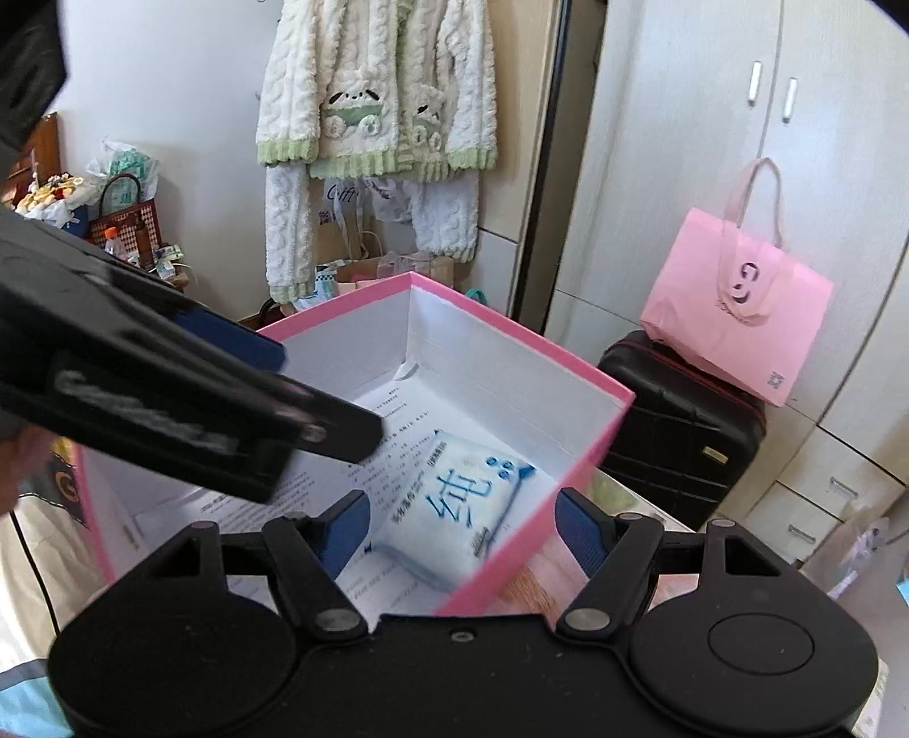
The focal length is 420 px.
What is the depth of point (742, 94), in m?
0.482
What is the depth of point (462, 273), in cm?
122.6
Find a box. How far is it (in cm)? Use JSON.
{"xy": [509, 328], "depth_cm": 29.3}
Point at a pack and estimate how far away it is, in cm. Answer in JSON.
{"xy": [449, 500], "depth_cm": 28.2}
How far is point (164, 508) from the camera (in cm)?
24.6
